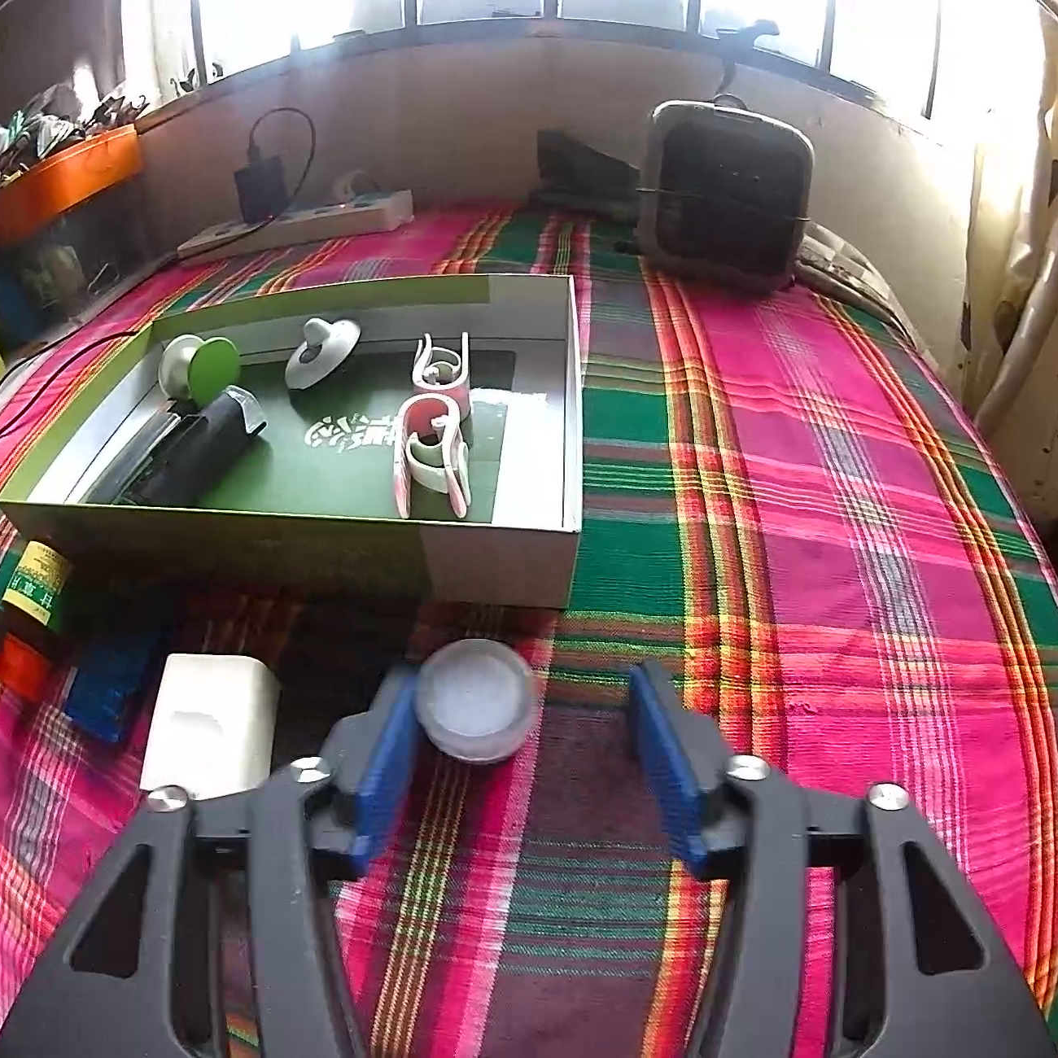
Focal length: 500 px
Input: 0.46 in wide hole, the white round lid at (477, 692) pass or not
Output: no
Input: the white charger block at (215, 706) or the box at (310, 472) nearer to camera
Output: the white charger block
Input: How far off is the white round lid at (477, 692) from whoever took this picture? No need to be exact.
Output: 11 cm
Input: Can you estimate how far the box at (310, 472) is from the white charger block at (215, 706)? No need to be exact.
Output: 10 cm
